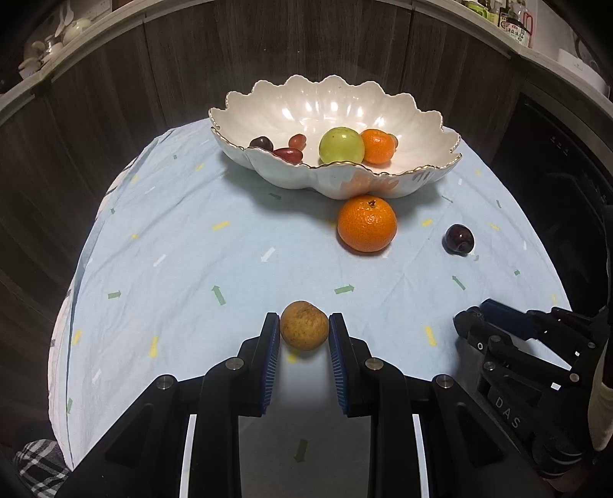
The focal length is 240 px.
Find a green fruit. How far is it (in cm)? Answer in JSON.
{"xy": [341, 144], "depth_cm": 21.1}
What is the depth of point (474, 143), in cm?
55.4
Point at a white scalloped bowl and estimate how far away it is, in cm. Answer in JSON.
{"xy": [299, 106], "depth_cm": 30.3}
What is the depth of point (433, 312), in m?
0.16
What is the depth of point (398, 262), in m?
0.18
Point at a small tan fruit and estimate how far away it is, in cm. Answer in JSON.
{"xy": [305, 325], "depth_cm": 10.8}
